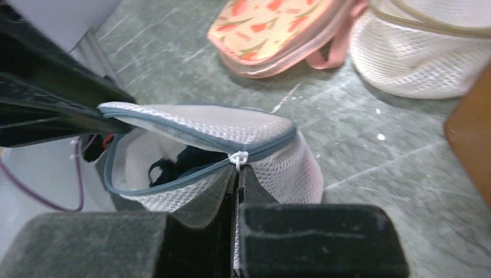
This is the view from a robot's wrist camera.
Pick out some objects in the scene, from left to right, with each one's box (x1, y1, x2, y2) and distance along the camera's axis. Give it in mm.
- white mesh bag: [98, 102, 324, 212]; 161 mm
- pink backpack: [208, 0, 368, 78]; 338 mm
- white mesh bag: [350, 0, 491, 99]; 217 mm
- brown cardboard box: [445, 64, 491, 208]; 192 mm

